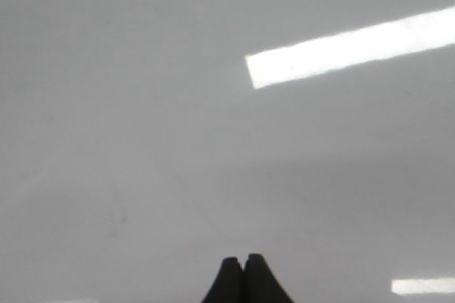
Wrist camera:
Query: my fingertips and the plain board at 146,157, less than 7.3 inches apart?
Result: Yes
